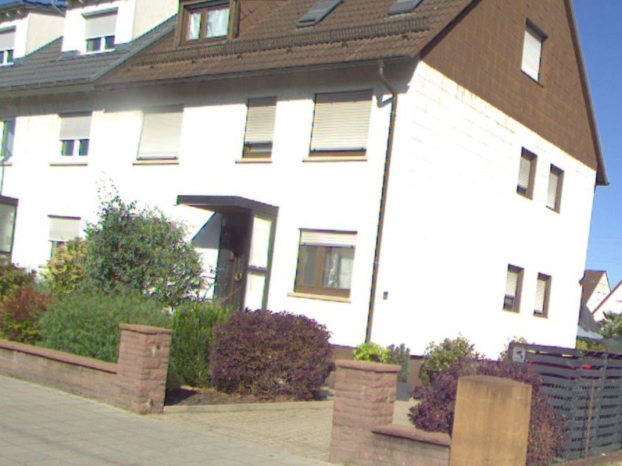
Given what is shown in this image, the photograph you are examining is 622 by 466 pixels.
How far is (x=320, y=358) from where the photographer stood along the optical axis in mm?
11706

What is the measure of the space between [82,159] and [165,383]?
45.0ft

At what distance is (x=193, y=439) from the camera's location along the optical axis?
7.97 meters

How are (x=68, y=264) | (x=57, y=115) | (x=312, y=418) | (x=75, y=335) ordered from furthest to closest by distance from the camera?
1. (x=57, y=115)
2. (x=68, y=264)
3. (x=75, y=335)
4. (x=312, y=418)

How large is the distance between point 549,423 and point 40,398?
603cm

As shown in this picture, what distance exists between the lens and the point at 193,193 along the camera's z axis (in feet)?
61.8

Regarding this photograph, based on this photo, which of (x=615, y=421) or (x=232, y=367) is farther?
(x=232, y=367)

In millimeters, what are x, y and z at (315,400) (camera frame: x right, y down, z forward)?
(63, 2444, 11734)

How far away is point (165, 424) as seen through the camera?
8.91 meters

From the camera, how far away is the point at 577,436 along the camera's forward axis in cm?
775

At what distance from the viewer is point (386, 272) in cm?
1471

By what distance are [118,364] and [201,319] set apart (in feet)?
4.19

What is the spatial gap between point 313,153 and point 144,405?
329 inches

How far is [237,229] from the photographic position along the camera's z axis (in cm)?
1781

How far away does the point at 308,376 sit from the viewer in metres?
11.2

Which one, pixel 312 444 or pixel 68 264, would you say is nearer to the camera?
pixel 312 444

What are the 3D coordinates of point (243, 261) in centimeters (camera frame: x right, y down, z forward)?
(-143, 63, 1783)

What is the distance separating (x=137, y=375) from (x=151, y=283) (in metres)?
4.43

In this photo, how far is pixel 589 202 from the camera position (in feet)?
68.7

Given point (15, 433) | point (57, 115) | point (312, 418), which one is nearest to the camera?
point (15, 433)

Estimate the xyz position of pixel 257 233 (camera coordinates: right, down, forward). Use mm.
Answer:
(-1045, 50, 16651)

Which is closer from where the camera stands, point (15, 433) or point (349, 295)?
point (15, 433)

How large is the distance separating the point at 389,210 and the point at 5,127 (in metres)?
14.5
